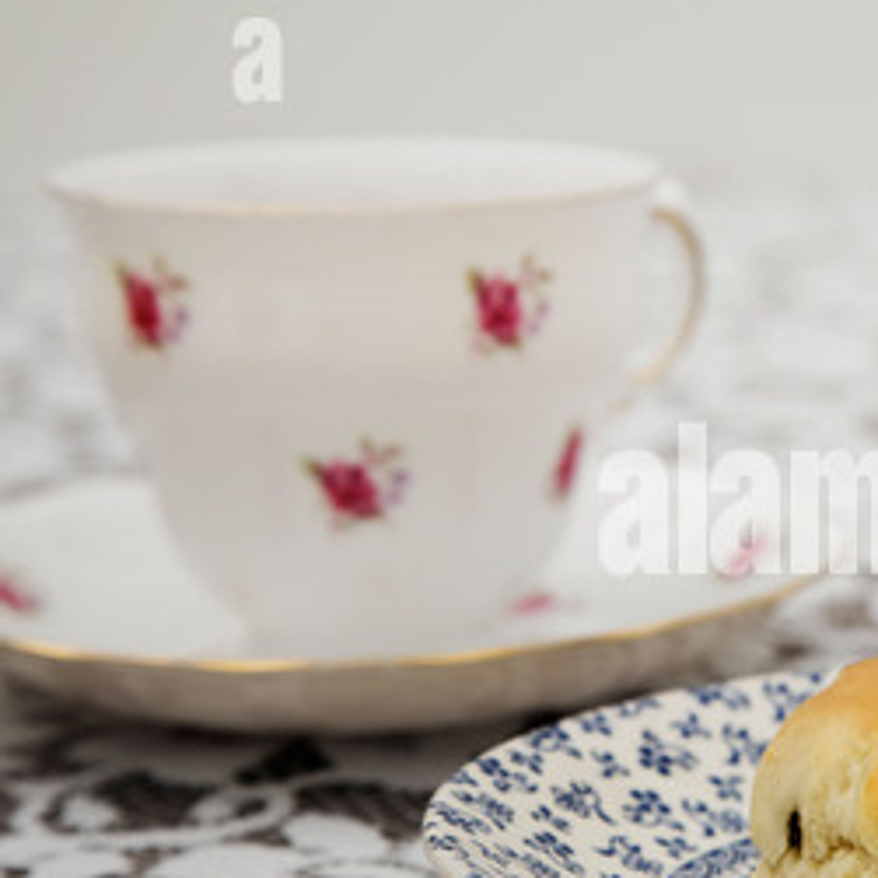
point x=197, y=508 depth estimate ... 47 cm.
measured depth of the white teacup ... 46 cm.
3D distance between the teacup handle seen at x=697, y=285 and the white teacup seen at x=365, y=365 ... 9 cm.
